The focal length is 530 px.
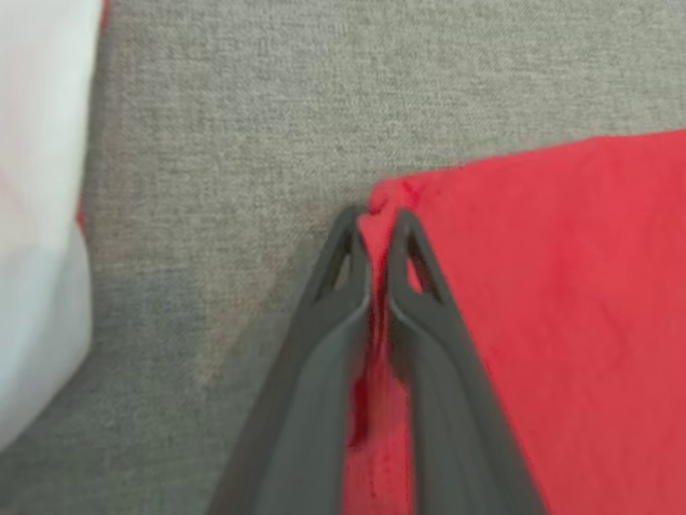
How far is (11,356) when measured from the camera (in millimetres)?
72

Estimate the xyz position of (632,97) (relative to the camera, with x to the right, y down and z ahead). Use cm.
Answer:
(8.4, -4.6, 14.6)

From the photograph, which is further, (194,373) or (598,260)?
(598,260)

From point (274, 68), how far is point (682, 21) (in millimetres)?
136

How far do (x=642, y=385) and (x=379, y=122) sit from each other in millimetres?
95

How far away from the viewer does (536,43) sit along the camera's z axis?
13.9 centimetres

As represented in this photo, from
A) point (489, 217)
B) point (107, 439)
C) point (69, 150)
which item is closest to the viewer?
point (69, 150)

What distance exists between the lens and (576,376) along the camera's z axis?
5.18 inches

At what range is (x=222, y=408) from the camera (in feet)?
0.35

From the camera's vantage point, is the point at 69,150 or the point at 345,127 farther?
the point at 345,127

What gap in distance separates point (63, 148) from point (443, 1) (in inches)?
3.95

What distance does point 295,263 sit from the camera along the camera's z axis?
0.11 metres

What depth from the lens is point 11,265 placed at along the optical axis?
75 millimetres

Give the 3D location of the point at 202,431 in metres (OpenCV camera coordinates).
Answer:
(-0.027, 0.033, 0.106)

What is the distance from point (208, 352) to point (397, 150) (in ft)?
0.20

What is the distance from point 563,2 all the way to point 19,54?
5.43 inches

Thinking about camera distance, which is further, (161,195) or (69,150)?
(161,195)

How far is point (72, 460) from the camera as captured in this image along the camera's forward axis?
0.326ft

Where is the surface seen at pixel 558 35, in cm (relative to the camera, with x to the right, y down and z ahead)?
(6.1, -6.3, 14.1)

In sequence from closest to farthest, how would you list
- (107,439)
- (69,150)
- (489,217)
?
(69,150) < (107,439) < (489,217)

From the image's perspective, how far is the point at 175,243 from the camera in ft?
0.35

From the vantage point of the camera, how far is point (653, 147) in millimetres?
145
